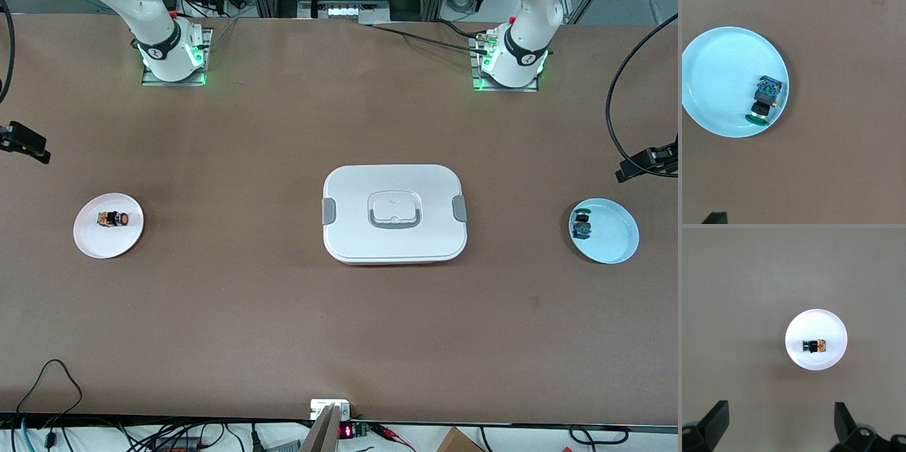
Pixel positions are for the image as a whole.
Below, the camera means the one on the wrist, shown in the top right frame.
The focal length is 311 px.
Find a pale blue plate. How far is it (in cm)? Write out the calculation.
Location: (711, 75)
Endpoints: (691, 41), (773, 122)
Apparent size = √((773 - 691)² + (122 - 41)²) = 115 px
True size ≈ 18.4 cm
Depth = focal length · true size / apparent size = 311 · 18.4 / 115 = 49.8 cm
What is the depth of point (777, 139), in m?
0.545
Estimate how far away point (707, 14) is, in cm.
49.9
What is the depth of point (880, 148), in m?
0.552
